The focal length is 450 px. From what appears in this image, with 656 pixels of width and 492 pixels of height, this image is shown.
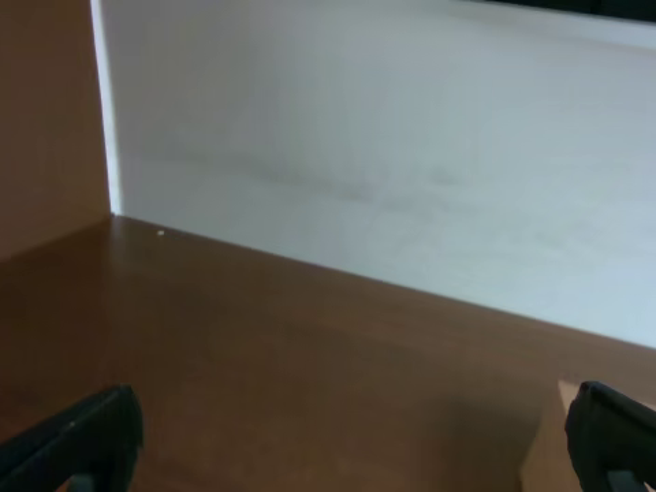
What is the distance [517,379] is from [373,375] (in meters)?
0.164

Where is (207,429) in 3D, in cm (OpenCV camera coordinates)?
(-10.1, 15.5, 38.0)

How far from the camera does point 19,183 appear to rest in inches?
23.72

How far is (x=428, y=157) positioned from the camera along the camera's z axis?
0.572m

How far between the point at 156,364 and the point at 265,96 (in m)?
0.370

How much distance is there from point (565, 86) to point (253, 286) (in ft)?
1.500

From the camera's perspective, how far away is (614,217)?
0.524 metres

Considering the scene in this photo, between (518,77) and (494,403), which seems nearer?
(494,403)

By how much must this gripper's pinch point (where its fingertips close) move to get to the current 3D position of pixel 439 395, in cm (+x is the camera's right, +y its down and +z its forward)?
(10.7, 11.9, 34.9)

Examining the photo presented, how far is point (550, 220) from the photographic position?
55.0 cm

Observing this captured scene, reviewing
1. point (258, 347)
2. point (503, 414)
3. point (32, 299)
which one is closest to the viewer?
point (503, 414)

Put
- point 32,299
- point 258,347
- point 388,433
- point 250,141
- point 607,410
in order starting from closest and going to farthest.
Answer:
1. point 607,410
2. point 388,433
3. point 258,347
4. point 32,299
5. point 250,141

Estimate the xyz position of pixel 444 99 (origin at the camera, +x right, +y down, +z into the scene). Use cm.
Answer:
(14.5, -18.2, 53.9)

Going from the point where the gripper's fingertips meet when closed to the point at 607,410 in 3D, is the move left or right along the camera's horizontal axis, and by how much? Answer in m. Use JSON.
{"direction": "right", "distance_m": 0.045}

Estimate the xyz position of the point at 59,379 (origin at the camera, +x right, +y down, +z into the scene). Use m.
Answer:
(-0.242, 0.121, 0.418)

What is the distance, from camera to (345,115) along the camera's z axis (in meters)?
0.588

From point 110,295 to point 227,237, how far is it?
21.1cm

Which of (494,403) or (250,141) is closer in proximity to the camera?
(494,403)

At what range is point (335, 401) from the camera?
16.72 inches

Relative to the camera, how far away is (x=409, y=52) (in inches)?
21.00

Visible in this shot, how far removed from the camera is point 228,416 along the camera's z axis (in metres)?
0.396

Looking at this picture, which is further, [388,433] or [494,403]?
[494,403]

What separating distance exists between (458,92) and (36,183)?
567 millimetres

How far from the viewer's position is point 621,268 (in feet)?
1.779

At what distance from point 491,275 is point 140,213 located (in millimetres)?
567

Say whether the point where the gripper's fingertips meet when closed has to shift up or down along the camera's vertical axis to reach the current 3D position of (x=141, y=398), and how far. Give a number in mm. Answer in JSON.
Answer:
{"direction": "down", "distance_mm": 102}

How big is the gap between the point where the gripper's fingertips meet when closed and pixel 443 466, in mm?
323
